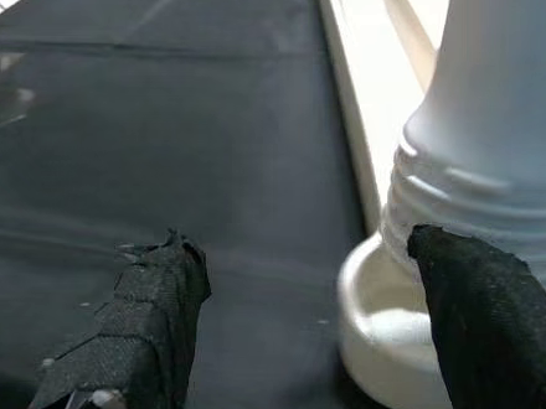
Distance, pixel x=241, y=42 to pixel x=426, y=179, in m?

0.290 m

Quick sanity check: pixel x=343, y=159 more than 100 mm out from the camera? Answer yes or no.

yes

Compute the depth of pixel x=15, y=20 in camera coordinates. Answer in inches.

16.6 in

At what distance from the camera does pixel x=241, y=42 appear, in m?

0.369 m

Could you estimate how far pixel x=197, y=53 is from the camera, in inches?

14.2 in

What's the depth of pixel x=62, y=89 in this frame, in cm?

33.1 cm

